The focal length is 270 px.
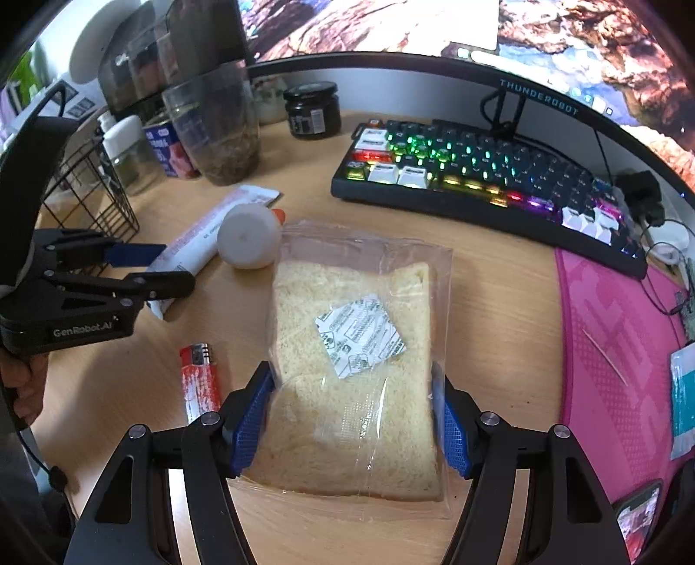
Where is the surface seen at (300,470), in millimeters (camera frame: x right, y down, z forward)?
(-18, 72, 91)

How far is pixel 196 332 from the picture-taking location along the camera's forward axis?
0.156 meters

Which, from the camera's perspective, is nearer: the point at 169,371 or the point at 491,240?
the point at 169,371

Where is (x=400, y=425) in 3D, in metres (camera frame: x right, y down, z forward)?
(0.021, 0.050, 0.092)

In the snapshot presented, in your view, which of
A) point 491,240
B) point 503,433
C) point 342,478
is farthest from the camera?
point 491,240

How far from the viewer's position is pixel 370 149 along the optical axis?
0.210 m

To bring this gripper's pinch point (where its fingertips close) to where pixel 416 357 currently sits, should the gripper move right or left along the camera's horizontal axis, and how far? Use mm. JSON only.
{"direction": "right", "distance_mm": 28}

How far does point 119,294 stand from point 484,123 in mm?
430

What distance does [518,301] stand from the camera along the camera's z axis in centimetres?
14.9

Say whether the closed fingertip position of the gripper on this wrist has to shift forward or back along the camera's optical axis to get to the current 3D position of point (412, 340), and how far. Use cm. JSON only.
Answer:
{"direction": "back", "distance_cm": 2.1}

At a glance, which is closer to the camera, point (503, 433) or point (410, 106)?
point (503, 433)

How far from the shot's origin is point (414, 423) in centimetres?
9.1

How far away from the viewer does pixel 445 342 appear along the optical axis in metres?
0.138

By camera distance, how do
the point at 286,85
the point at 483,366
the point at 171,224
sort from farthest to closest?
the point at 286,85 → the point at 171,224 → the point at 483,366

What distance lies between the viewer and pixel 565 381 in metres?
0.115

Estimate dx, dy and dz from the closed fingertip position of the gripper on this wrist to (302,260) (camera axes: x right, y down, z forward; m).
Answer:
(-0.023, -0.053, 0.003)

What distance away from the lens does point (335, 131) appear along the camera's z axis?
0.284 m

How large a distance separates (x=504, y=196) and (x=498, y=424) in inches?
6.76

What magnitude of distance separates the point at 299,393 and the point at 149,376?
121mm

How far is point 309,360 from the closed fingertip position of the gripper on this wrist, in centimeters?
2.8

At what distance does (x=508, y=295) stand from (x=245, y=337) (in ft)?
0.552

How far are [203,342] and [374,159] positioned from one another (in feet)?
0.621

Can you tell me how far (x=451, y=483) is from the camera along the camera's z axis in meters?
0.100

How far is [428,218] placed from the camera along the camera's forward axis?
0.633 ft

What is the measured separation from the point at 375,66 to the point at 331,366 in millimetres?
231

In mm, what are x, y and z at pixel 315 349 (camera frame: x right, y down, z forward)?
(-13, 23, 109)

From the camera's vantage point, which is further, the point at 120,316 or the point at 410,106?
the point at 410,106
